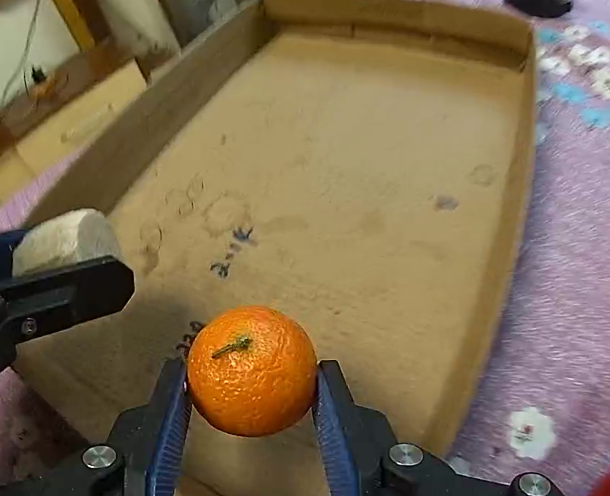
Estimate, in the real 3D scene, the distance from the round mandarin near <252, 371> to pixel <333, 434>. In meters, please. about 0.024 m
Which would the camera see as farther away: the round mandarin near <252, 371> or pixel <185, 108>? pixel <185, 108>
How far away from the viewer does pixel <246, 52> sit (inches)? about 11.8 in
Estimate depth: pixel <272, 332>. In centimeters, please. about 11.0 cm
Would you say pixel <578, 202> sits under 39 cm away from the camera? yes
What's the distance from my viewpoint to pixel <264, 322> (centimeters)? about 11.1 cm
